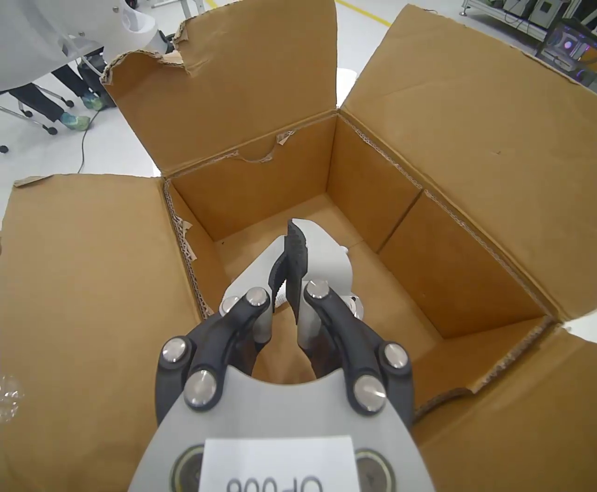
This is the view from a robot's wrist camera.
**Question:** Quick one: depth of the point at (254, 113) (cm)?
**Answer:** 23.5 cm

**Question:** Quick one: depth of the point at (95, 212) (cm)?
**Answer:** 17.9 cm

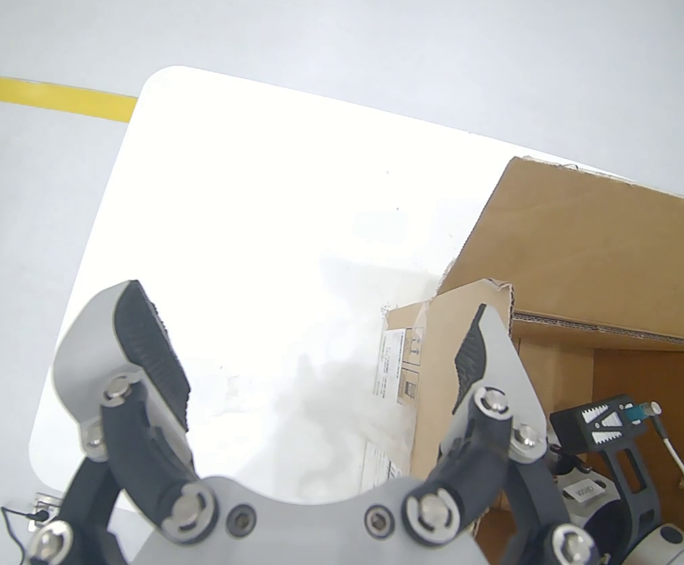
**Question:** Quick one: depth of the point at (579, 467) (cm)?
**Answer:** 32.8 cm

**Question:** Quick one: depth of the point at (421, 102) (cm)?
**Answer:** 118.9 cm

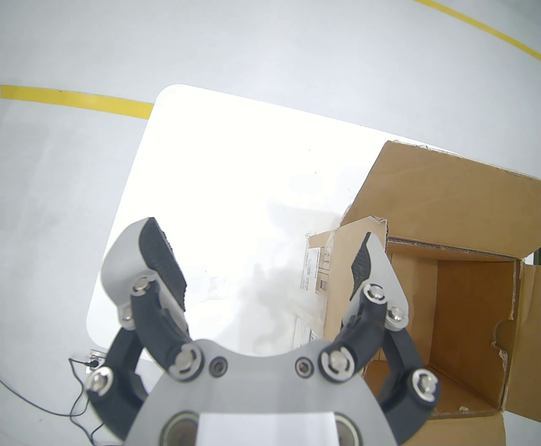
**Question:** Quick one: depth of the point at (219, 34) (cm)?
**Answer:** 116.9 cm

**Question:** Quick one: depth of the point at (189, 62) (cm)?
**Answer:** 113.4 cm

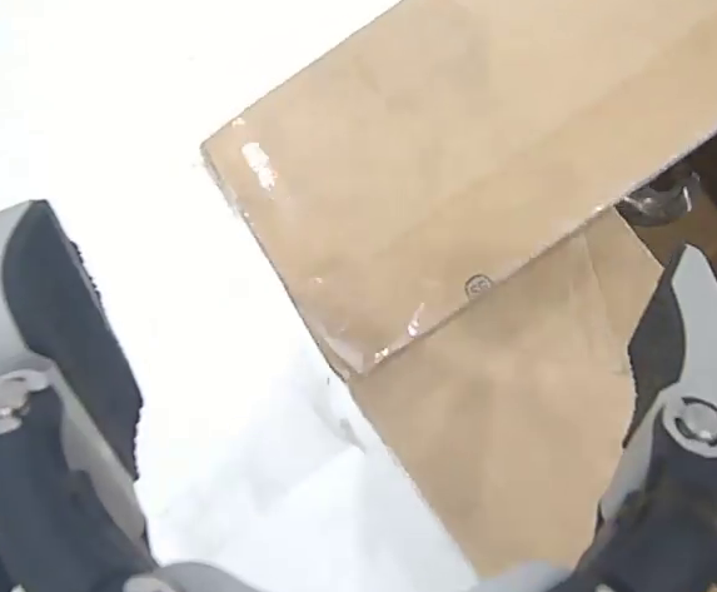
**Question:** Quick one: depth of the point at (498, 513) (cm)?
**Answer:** 21.6 cm

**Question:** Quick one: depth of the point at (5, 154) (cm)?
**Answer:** 42.8 cm

